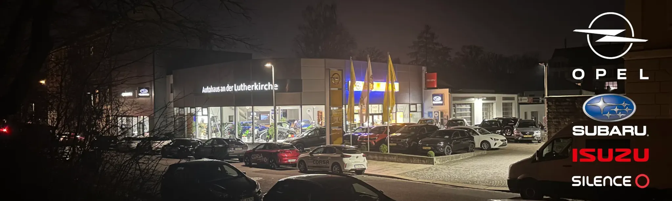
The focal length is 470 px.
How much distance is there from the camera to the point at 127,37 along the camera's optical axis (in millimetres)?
7254

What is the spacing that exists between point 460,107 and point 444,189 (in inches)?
1330

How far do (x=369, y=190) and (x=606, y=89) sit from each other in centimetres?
2948

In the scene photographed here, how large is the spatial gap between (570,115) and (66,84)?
55.7ft

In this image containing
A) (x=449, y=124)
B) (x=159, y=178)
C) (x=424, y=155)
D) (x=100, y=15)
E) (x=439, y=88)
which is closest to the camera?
(x=100, y=15)

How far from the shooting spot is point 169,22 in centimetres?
712

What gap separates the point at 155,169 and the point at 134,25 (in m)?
2.20

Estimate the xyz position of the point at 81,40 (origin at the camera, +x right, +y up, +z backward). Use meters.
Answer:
(-3.58, 0.85, -6.61)

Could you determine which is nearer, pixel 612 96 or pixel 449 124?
pixel 612 96

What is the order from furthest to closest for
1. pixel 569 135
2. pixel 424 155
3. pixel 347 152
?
pixel 424 155, pixel 347 152, pixel 569 135

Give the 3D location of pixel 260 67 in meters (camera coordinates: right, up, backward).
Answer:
(-5.90, 2.56, -36.84)

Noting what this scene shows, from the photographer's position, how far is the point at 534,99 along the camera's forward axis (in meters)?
52.3

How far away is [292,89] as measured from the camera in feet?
118

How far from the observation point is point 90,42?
6730 millimetres

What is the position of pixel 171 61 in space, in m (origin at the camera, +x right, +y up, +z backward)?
(-17.81, 4.21, -50.88)

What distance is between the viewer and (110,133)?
7.11 meters

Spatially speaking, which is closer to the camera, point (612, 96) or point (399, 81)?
point (612, 96)

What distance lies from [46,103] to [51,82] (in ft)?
3.30

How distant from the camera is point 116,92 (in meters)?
7.73

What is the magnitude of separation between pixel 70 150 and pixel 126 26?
6.61 feet

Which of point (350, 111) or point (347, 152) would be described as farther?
point (350, 111)

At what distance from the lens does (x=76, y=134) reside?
6793 mm

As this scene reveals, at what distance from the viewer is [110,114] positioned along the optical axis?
289 inches
